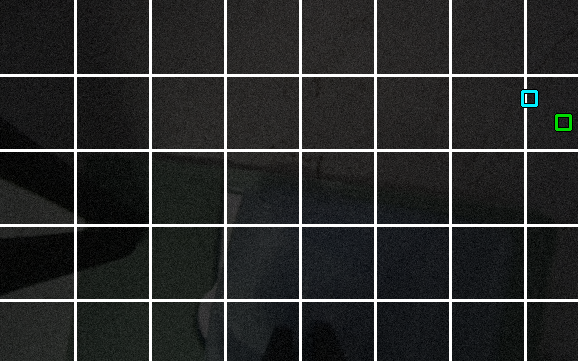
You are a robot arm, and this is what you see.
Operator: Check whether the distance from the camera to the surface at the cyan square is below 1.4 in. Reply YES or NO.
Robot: NO
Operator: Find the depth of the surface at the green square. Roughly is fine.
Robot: Roughly 3 in.
